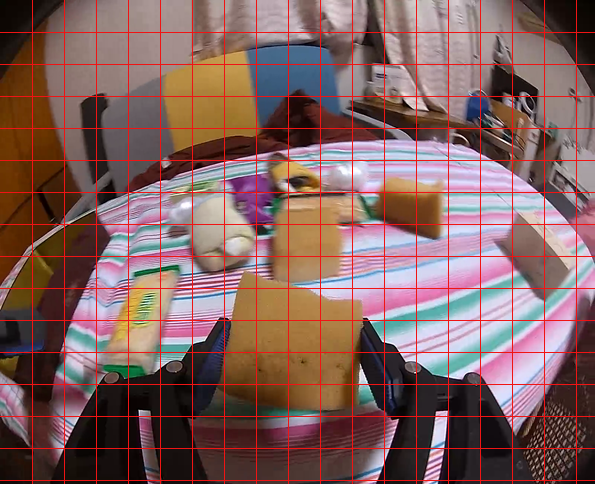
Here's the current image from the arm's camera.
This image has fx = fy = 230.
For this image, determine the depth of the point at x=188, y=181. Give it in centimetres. 38.4
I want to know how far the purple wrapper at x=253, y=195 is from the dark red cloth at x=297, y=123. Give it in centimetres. 64.6
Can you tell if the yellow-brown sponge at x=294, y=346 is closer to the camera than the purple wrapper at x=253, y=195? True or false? True.
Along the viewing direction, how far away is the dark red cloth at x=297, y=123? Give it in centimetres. 72.2
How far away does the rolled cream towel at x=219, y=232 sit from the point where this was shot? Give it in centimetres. 18.2
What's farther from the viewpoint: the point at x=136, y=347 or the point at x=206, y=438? point at x=136, y=347
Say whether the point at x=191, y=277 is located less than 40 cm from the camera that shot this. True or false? True.
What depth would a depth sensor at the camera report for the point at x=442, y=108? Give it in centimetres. 87.2
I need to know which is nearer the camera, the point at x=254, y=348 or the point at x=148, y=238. point at x=254, y=348
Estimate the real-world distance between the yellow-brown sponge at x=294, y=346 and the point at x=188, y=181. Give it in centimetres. 39.7
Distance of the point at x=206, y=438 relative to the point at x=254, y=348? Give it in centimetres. 8.0
